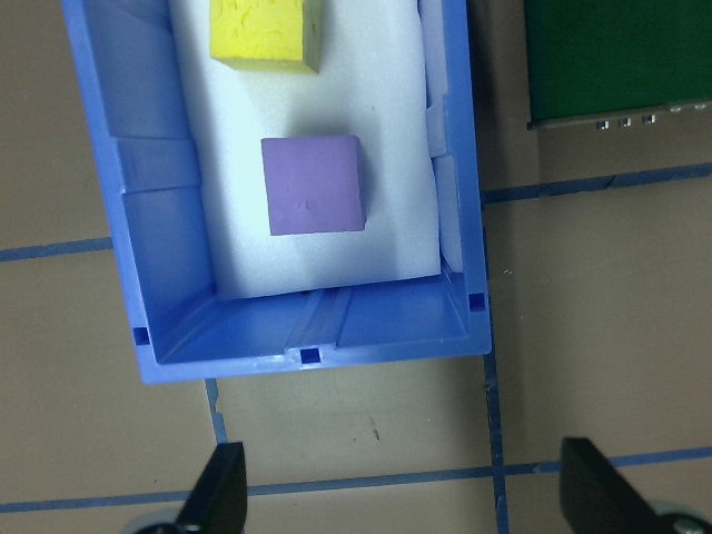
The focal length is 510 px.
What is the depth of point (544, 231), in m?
0.407
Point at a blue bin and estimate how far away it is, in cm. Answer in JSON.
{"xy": [191, 334], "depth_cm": 34.3}
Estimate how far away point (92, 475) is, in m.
0.481
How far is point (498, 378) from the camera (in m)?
0.435
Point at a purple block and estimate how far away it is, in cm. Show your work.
Pixel: (313, 172)
Edges: (310, 137), (316, 231)
Size in pixels = sqrt((316 - 310)^2 + (231 - 137)^2) = 94 px
Physical size ≈ 5.8 cm
Distance from the camera = focal length * physical size / size in pixels = 510 * 5.8 / 94 = 31.5 cm
